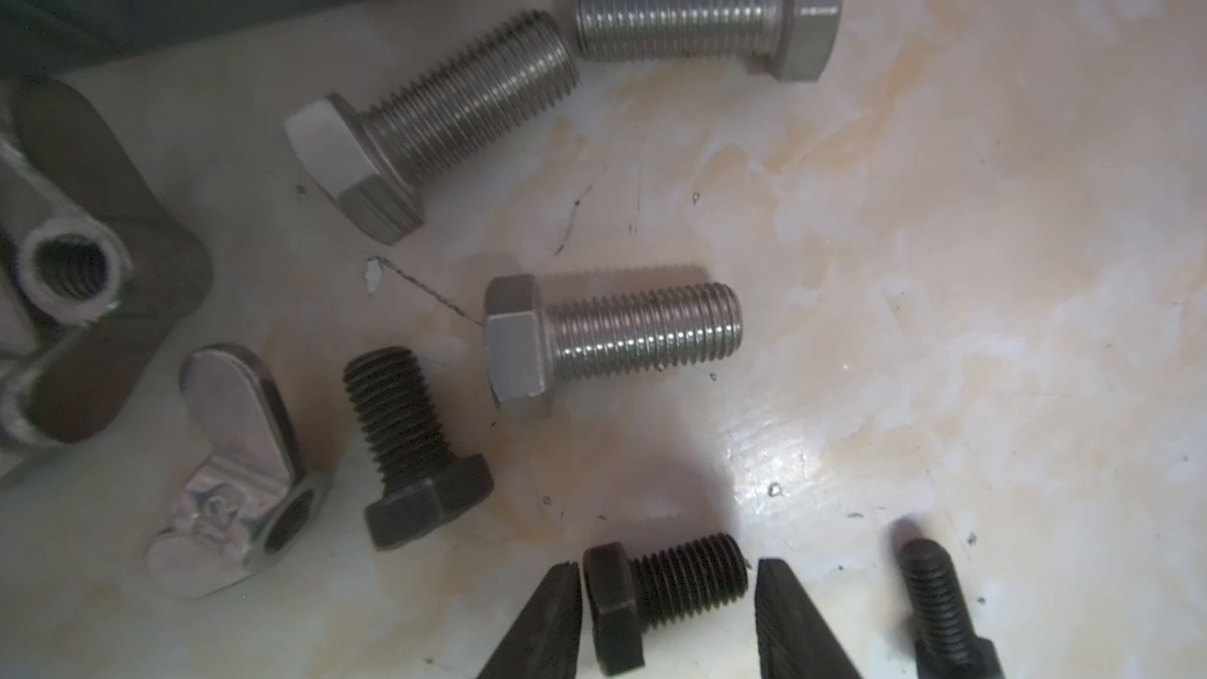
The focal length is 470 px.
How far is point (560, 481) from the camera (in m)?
0.105
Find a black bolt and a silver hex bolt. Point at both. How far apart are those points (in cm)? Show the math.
Black bolt: pixel (436, 483), depth ≈ 8.3 cm
Silver hex bolt: pixel (765, 8), depth ≈ 8.7 cm
Gap in the image plane ≈ 10.1 cm
Depth gap = 8.7 − 8.3 = 0.4 cm
Distance = √(gap in the image plane² + depth gap²) = √(10.1² + 0.4²) = 10.1 cm
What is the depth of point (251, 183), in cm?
9.3
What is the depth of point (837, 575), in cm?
11.5
